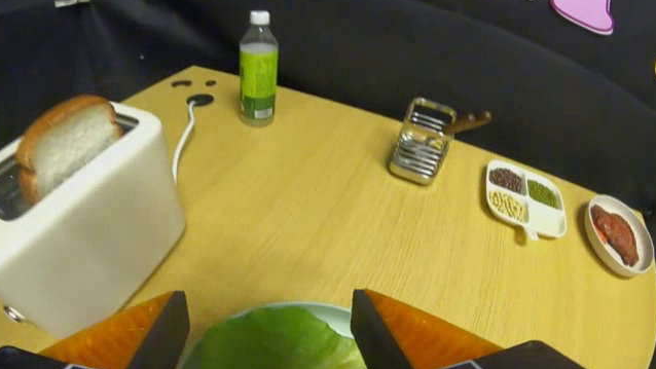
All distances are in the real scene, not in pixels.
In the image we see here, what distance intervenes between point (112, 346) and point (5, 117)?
0.916 m

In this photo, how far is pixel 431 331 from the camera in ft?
0.356

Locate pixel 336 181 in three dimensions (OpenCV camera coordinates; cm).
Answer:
(1.3, -0.5, 48.7)

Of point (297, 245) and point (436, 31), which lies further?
point (436, 31)

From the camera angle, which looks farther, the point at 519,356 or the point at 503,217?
the point at 503,217

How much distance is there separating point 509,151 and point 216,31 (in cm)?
74.8

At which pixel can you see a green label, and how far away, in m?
(258, 68), 0.500 m

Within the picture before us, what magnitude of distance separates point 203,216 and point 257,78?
27.6 centimetres

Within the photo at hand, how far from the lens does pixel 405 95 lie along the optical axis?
0.668 m

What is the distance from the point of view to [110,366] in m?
0.071

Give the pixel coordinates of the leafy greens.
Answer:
(283, 366)

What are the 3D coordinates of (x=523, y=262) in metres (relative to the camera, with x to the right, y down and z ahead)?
(0.277, 0.127, 0.404)

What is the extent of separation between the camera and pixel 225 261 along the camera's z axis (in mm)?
345

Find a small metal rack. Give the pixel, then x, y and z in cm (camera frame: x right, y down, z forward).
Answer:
(422, 143), at (14.2, -6.8, 48.9)

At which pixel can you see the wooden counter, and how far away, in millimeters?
(308, 212), 427 millimeters

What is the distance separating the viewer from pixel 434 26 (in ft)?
1.806

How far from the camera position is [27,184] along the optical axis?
16.2 centimetres

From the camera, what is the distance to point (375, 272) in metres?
0.367

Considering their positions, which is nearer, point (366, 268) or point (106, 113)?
point (106, 113)

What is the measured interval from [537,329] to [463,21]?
0.582 metres

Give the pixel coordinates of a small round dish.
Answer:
[619, 235]

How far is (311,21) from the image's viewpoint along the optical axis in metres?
0.617

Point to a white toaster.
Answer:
(72, 231)
